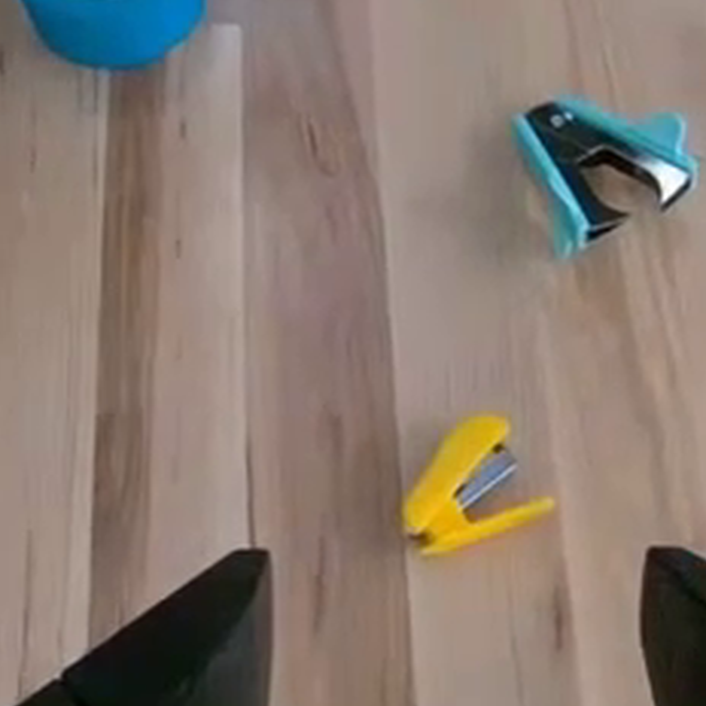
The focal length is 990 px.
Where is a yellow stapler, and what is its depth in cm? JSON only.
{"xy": [470, 467], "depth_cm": 26.7}
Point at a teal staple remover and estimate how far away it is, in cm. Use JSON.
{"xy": [573, 138], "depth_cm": 30.4}
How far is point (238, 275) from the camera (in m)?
0.31
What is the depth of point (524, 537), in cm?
27.7
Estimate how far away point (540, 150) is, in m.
0.30
